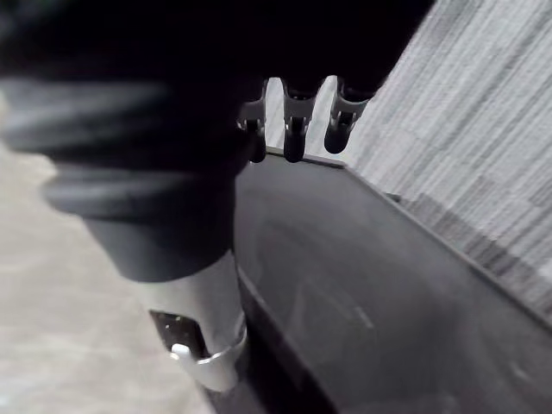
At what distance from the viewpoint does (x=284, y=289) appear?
0.157 meters

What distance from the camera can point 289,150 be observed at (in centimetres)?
15.8

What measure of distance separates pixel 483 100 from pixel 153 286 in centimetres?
68.2

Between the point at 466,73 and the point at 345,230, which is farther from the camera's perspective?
the point at 466,73

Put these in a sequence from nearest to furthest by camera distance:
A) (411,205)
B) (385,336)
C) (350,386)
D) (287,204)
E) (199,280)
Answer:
(199,280)
(350,386)
(385,336)
(287,204)
(411,205)

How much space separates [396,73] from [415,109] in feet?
0.338

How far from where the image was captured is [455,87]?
54.5 cm

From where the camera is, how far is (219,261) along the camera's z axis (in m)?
0.078

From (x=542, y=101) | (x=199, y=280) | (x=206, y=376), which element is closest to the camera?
(x=199, y=280)

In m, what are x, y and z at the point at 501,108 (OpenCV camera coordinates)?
(0.446, -0.208, 0.495)

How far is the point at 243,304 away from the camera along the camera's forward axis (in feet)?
0.431

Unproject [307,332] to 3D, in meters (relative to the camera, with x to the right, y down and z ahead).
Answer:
(0.021, 0.063, 0.143)

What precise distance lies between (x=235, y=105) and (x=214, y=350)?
0.078 m

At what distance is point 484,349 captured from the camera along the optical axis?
0.199 m

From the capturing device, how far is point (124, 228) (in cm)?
6.1

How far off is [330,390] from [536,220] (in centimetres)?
59.0

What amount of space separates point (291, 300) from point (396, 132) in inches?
25.01

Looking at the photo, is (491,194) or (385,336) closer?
(385,336)

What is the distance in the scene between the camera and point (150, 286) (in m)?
0.074

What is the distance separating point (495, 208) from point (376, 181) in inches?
10.01

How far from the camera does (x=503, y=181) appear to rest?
505 mm

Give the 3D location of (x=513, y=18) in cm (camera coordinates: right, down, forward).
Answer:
(45.3, -36.7, 46.4)

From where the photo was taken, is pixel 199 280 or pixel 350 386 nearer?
pixel 199 280
